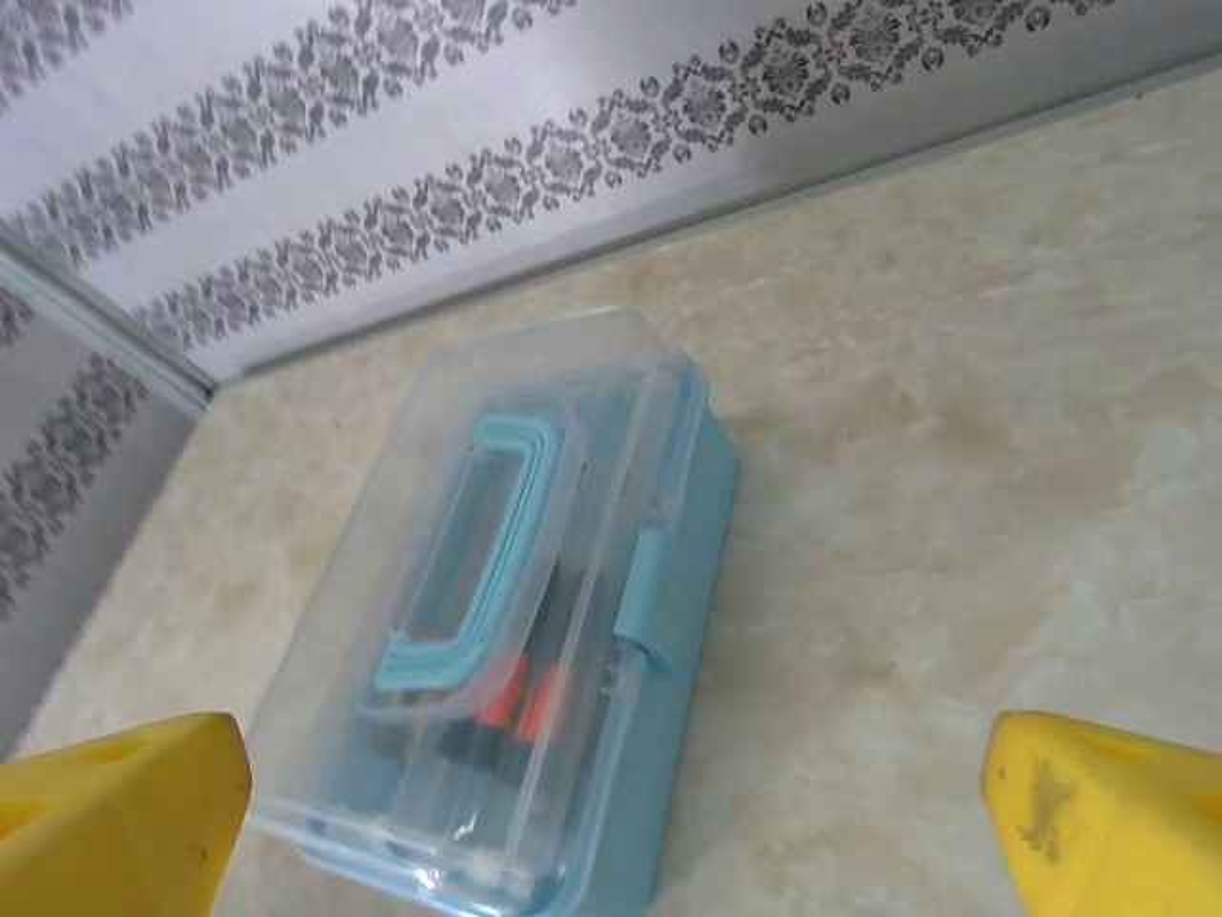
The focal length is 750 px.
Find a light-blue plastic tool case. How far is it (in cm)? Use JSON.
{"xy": [472, 717], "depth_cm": 29.4}
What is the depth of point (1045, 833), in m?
0.082
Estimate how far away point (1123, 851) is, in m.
0.070
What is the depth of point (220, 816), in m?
0.088
